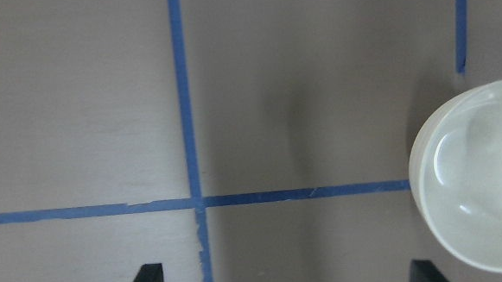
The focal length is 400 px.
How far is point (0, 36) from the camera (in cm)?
33.2
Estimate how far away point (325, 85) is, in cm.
35.0
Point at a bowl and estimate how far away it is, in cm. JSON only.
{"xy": [468, 157], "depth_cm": 36.0}
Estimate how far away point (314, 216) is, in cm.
36.6
